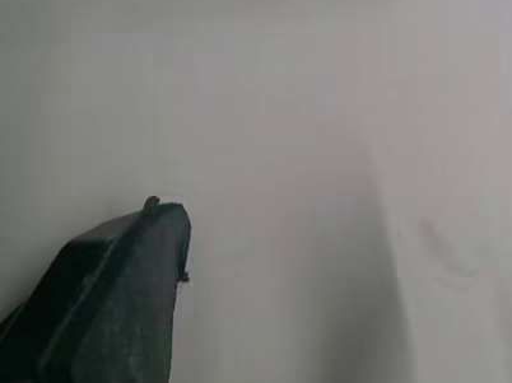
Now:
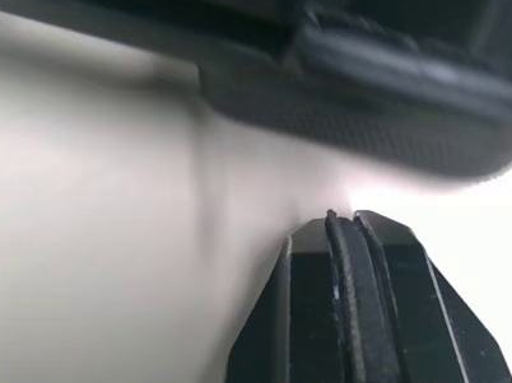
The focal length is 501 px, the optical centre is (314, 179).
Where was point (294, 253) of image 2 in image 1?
moved
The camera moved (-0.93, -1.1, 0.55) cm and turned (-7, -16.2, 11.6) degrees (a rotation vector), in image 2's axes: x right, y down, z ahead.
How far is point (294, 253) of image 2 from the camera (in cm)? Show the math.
Match in image 1: it moved, so can't triangulate
Depth ≈ 7.2 cm
